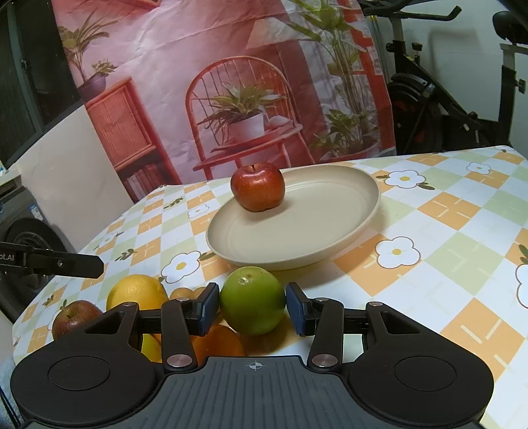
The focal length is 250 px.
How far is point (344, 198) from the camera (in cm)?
26.7
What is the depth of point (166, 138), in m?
0.81
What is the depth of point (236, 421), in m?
0.04
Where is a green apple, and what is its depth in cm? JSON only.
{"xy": [252, 300], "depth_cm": 13.1}
